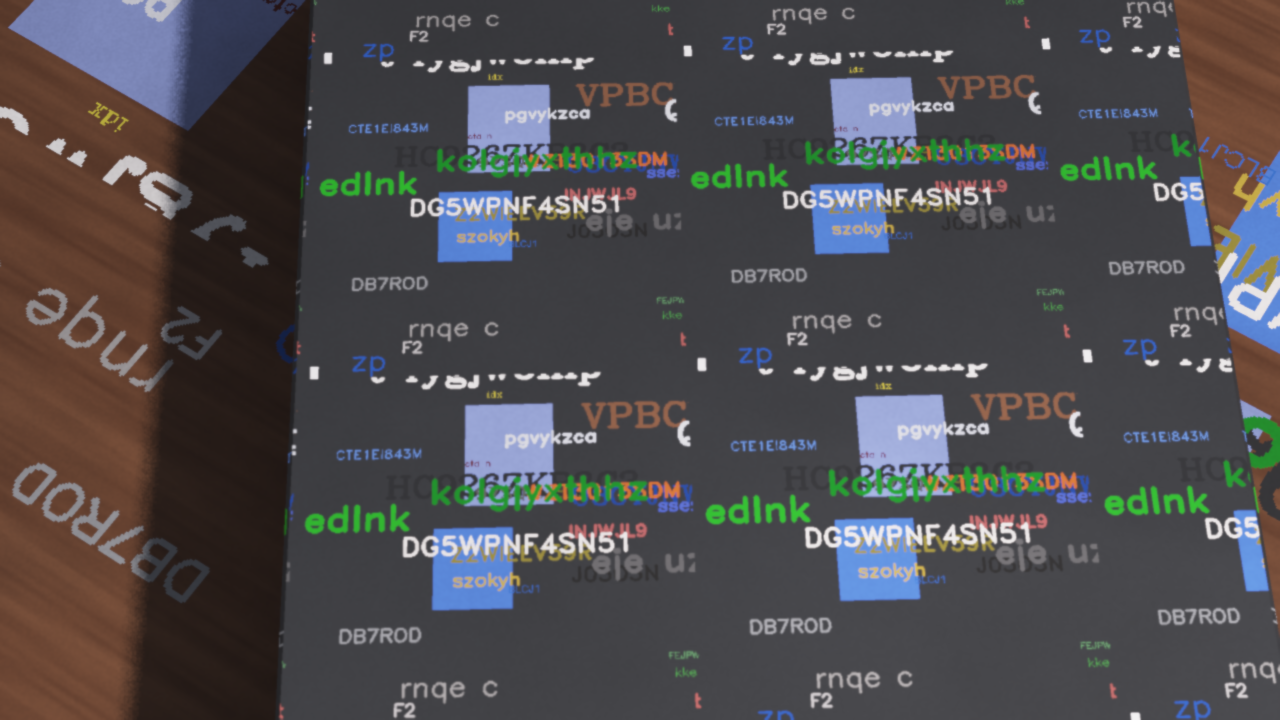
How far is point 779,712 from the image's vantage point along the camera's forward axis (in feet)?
1.27

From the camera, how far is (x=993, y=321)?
16.66 inches

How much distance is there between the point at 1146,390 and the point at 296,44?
0.685ft

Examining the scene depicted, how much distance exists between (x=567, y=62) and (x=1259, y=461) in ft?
0.51

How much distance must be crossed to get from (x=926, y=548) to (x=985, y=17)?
0.360 feet

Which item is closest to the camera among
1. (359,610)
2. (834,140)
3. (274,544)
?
(359,610)

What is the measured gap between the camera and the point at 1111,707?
38.8 cm

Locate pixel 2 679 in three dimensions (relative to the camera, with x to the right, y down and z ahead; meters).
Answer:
(-0.119, 0.059, 0.457)

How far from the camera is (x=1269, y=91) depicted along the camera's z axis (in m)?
0.52

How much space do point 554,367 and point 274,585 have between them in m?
0.08

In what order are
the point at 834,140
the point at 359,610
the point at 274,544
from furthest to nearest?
1. the point at 274,544
2. the point at 834,140
3. the point at 359,610

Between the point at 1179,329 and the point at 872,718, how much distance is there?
0.297 feet

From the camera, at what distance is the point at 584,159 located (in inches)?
17.29

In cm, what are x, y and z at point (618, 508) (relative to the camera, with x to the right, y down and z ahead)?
(-0.4, 2.5, 40.5)

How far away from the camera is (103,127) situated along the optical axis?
1.699ft

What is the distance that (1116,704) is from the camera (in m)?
0.39

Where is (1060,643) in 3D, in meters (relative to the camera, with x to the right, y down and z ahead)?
(0.067, 0.045, 0.394)

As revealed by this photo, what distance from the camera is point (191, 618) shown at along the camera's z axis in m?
0.46

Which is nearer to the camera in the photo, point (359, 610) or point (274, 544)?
point (359, 610)

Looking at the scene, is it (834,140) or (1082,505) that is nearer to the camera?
(1082,505)

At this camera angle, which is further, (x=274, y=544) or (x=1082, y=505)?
(x=274, y=544)

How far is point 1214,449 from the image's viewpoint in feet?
1.35

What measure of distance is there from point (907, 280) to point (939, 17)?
0.06 meters
